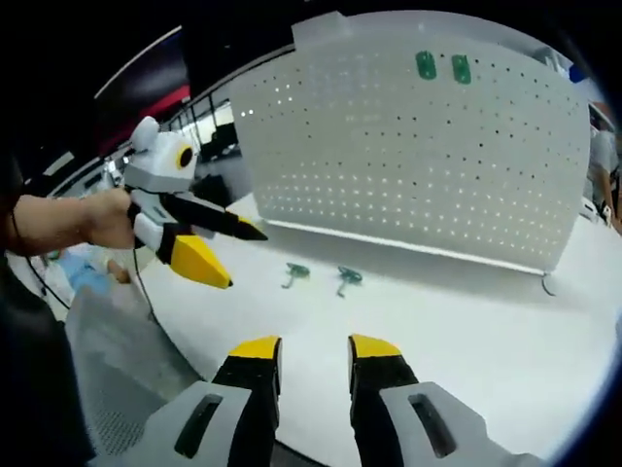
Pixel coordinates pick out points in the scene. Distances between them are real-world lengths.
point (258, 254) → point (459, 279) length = 38.5 cm
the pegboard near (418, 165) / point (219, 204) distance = 269.2 cm
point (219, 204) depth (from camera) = 252.0 cm
